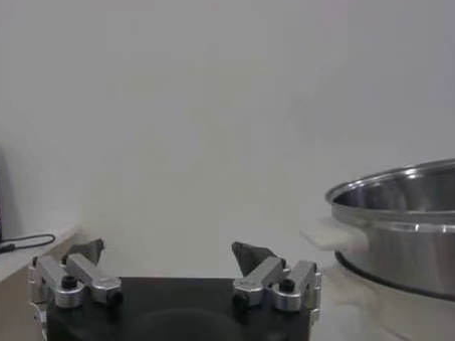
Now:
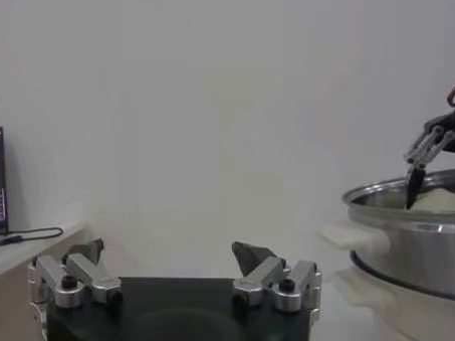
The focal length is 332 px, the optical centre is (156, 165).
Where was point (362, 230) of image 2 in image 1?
[342, 230]
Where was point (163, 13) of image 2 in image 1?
[146, 14]
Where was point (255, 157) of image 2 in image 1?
[244, 155]
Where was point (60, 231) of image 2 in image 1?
[53, 238]
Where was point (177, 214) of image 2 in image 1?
[169, 215]
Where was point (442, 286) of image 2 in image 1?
[420, 283]
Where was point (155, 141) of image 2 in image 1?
[144, 143]
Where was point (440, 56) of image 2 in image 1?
[422, 48]
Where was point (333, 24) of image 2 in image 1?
[316, 19]
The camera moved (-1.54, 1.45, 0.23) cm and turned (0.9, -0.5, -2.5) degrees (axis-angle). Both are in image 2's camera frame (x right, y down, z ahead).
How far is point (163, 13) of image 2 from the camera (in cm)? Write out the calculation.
In image 1: (146, 14)
Lens distortion: small
With the camera's turn undone = (146, 14) rotated by (-0.9, 0.5, 2.5) degrees = (155, 20)
Parallax in x = 155 - 163 = -8 px, too small to triangulate
Depth by eye ~ 74.6 cm
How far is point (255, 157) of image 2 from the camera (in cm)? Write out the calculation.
In image 1: (244, 155)
Lens distortion: small
With the camera's turn undone = (244, 155) rotated by (-0.9, 0.5, 2.5) degrees = (247, 164)
Parallax in x = 247 - 255 = -8 px, too small to triangulate
Depth by eye ~ 70.0 cm
